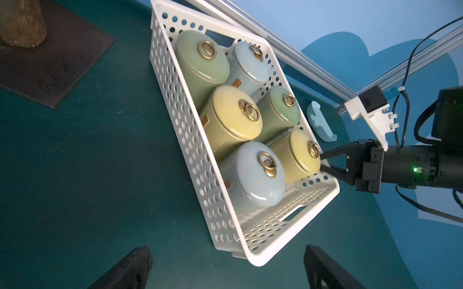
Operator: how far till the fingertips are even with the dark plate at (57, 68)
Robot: The dark plate at (57, 68) is 15.3 cm ahead.
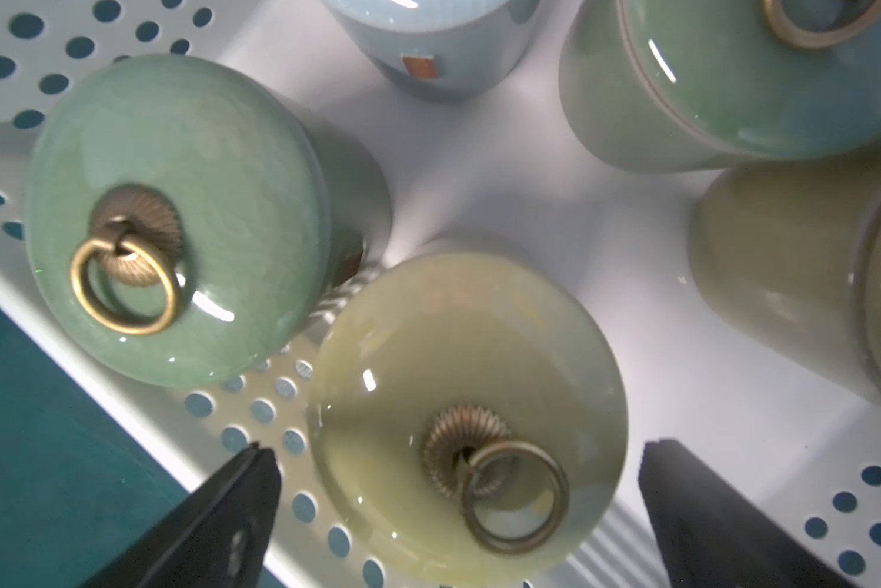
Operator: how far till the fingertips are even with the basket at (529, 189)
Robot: The basket at (529, 189) is 10.7 cm ahead.
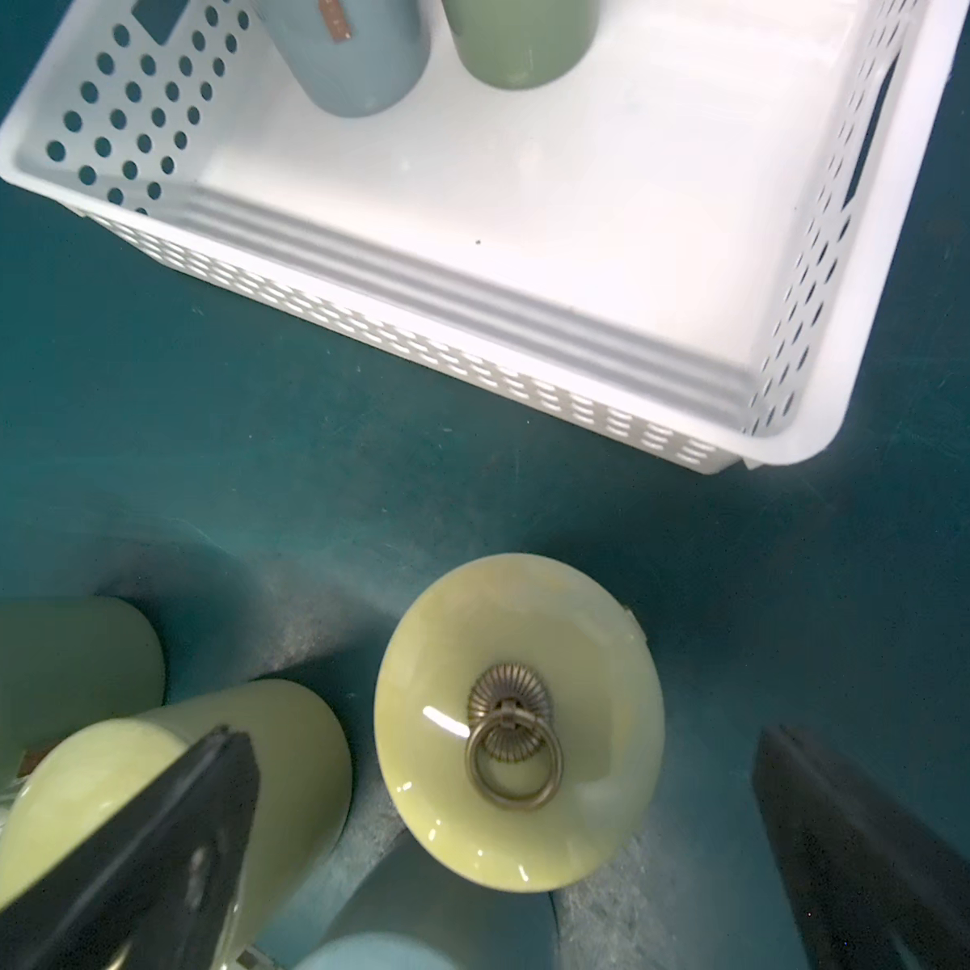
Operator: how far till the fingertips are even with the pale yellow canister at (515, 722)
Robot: The pale yellow canister at (515, 722) is 3.5 cm ahead.
